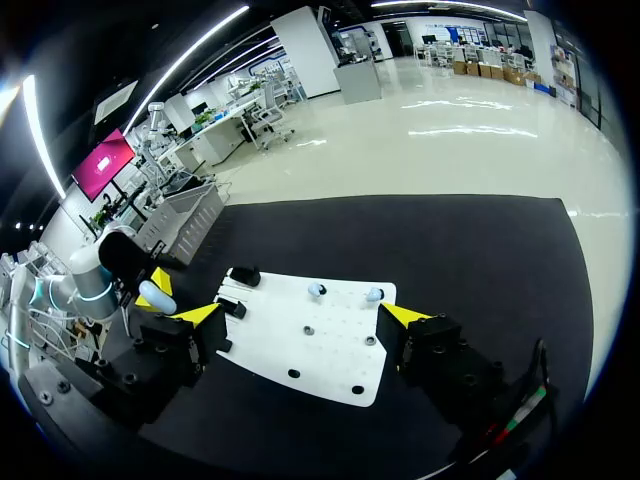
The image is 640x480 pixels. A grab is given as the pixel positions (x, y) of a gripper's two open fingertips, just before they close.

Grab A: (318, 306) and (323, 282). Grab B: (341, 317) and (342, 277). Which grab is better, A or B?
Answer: A

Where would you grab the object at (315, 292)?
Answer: [[306, 293], [332, 294]]

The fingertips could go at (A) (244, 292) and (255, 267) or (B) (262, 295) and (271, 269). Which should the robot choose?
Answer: A

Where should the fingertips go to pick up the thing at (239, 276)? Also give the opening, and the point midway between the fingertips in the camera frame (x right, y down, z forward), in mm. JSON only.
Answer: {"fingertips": [[242, 296], [255, 264]], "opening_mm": 64, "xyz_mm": [-101, 79, 346]}

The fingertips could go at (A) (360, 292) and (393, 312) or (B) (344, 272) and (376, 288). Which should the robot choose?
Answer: A

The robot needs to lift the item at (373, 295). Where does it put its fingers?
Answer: [[354, 306], [396, 297]]

